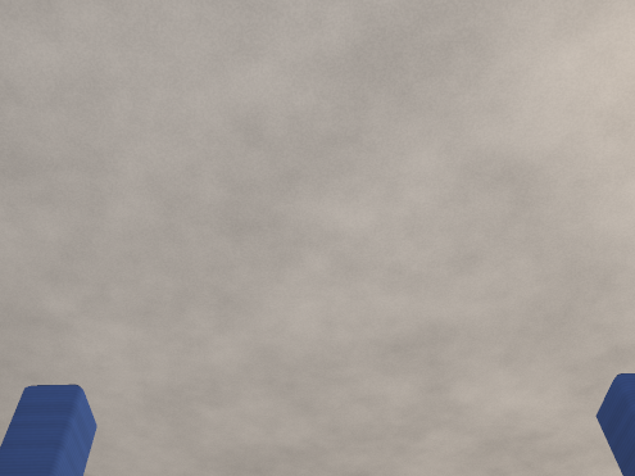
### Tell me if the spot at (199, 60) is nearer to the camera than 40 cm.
Yep.

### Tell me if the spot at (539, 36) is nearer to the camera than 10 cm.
Nope.

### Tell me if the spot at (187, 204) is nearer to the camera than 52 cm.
Yep.

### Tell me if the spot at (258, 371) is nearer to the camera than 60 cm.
Yep.

